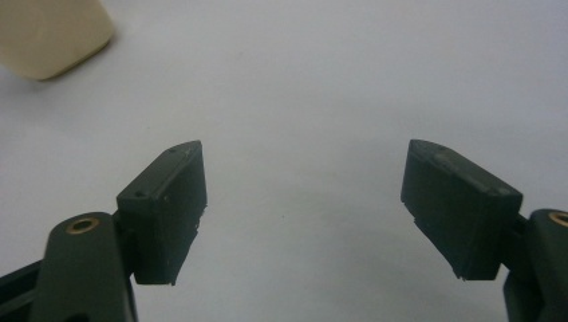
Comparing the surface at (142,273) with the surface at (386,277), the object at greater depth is the surface at (386,277).
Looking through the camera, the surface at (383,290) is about 0.123 metres away.
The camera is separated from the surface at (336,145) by 0.161 metres.
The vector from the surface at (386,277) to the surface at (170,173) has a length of 0.100 metres.
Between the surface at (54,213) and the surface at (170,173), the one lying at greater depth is the surface at (54,213).
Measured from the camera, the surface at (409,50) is 0.189 metres away.
